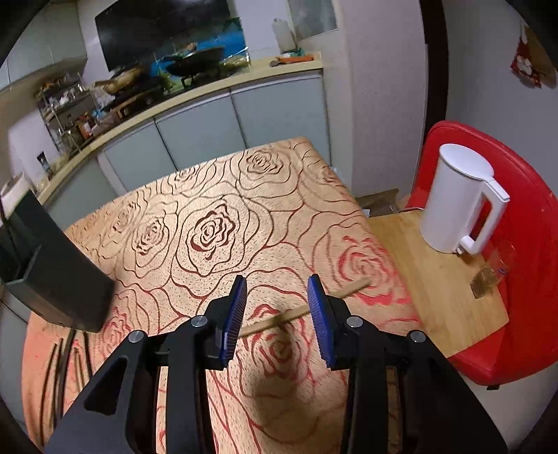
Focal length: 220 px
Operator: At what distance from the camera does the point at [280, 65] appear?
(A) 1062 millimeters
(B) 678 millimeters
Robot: B
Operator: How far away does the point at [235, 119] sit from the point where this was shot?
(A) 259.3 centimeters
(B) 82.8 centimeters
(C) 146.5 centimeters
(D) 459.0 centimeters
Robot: B
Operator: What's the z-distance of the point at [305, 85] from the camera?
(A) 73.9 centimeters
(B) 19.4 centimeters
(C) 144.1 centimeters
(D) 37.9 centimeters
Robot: A
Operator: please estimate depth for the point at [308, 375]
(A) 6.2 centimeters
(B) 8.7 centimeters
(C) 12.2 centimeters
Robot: C
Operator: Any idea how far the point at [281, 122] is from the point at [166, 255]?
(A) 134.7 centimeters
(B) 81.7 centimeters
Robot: B
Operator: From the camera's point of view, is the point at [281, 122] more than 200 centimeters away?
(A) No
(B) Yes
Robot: A
